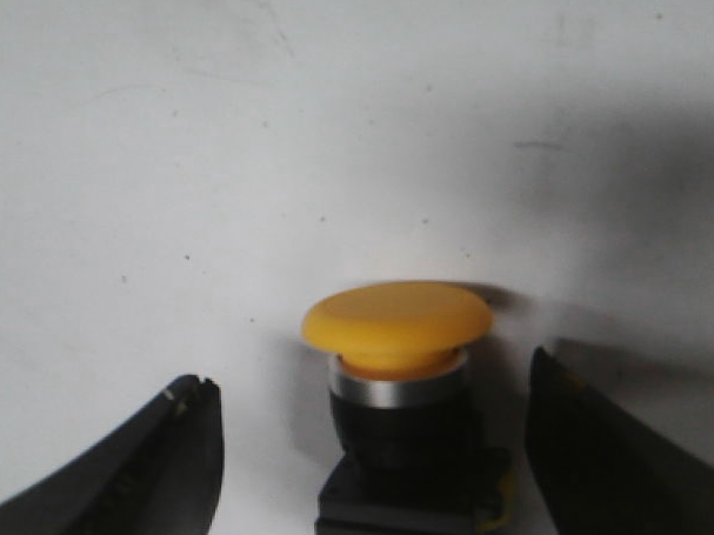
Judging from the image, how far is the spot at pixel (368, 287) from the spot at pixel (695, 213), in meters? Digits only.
0.070
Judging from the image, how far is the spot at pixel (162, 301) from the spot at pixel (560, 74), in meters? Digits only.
0.116
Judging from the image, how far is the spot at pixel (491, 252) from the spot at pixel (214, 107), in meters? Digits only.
0.079
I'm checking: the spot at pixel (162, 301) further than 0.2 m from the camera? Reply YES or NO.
NO
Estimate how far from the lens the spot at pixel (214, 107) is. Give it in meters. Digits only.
0.149
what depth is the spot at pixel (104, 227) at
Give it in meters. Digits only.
0.165
